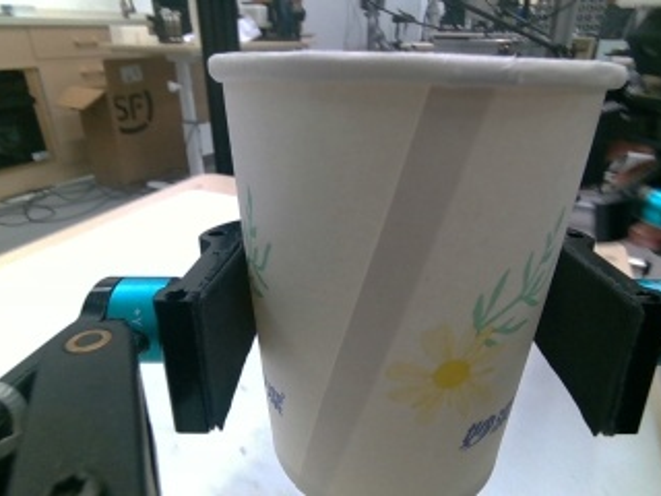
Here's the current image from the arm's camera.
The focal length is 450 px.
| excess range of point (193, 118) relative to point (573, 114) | 2080 millimeters |
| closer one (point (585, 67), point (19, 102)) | Point (585, 67) |
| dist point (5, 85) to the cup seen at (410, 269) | 2826 millimeters |
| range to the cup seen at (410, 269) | 67 millimeters |
